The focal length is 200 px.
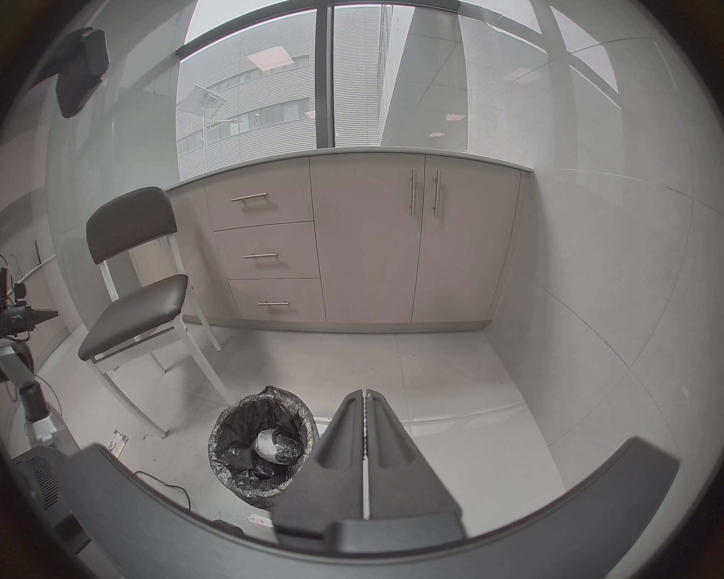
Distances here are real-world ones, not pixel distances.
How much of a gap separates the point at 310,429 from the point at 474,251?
770 millimetres

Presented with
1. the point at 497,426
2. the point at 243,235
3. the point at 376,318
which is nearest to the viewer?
the point at 497,426

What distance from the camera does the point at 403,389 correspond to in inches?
26.93

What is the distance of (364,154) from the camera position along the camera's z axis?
1.789 ft

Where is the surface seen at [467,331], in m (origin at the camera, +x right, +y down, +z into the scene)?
(0.562, 0.223, 0.950)

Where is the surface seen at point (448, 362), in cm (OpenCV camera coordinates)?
(38.2, 31.7, 78.2)

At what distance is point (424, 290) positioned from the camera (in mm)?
778

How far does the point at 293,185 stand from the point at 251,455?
2.622ft

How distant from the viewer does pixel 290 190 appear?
60.6 cm

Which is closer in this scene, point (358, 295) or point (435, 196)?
point (435, 196)

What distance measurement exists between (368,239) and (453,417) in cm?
69.4

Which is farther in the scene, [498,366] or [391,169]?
[498,366]

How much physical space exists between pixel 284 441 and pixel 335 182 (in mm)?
756

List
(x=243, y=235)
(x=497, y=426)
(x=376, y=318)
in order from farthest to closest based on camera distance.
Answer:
1. (x=376, y=318)
2. (x=243, y=235)
3. (x=497, y=426)

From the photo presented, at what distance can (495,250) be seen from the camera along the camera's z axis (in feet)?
2.21

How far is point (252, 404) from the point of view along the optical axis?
1.282ft

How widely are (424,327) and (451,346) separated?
160 millimetres

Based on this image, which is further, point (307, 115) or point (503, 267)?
point (307, 115)

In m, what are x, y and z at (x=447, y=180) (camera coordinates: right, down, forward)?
(0.287, -0.364, 0.569)

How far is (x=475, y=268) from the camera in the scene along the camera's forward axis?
0.72 meters

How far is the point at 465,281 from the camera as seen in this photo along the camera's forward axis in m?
0.75

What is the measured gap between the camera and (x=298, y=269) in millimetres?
754

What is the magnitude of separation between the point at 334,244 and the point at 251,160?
429mm
